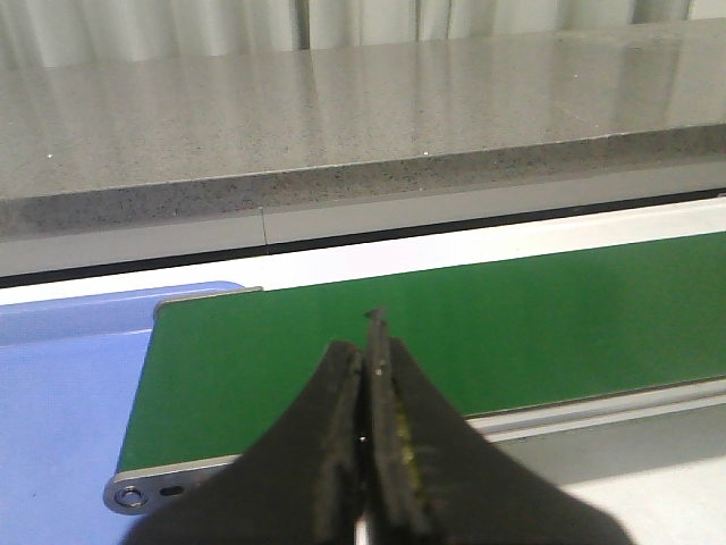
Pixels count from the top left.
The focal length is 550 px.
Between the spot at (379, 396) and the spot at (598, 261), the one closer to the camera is the spot at (379, 396).
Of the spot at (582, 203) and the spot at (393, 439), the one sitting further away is the spot at (582, 203).
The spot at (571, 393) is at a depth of 31.6 cm.
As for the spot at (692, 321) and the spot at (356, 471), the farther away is the spot at (692, 321).
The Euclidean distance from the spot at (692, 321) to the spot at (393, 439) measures 35.0 cm.
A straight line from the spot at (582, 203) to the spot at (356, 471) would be 60.9 cm long.
